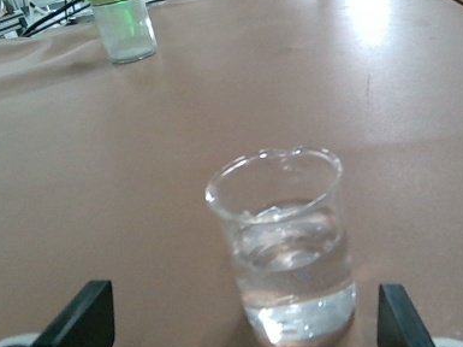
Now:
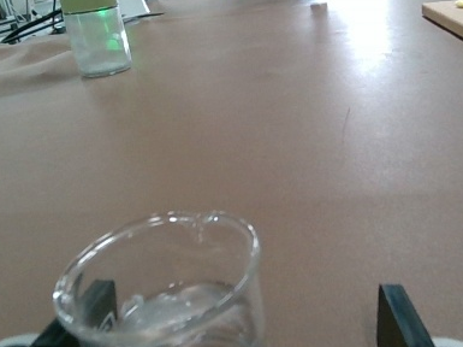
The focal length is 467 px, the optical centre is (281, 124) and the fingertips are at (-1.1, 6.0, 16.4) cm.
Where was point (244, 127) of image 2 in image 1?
[276, 96]
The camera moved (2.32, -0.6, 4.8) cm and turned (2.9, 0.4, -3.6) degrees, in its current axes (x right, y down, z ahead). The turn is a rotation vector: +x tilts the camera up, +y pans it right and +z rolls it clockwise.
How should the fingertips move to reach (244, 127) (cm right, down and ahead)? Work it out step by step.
In image 1: (276, 96)
Lens distortion: small
Corrected for the turn = (276, 96) rotated by (-2.9, -0.4, 3.6) degrees = (274, 119)
Disparity in x = 274 - 244 = 30 px
Pixels from centre = 274 - 281 = -7 px
Depth = (focal length × move right - pixels from centre × move ahead) / disparity = (467 × 2.32 - (-7) × 4.8) / 30 = (1083.44 - (-33.6)) / 30 = 1117.04 / 30 = 37.2 cm
Right of the camera = (x - centre x) × depth / focal length = (244 - 281) × 37.2 / 467 = -2.9 cm
Down from the camera = (y - centre y) × depth / focal length = (127 - 124) × 37.2 / 467 = 0.2 cm
From the fingertips = (right, down, depth) - fingertips = (-2.9, 0.2, 37.2) - (-1.1, 6.0, 16.4) = (-1.8, -5.8, 20.8) cm
Between the fingers? no
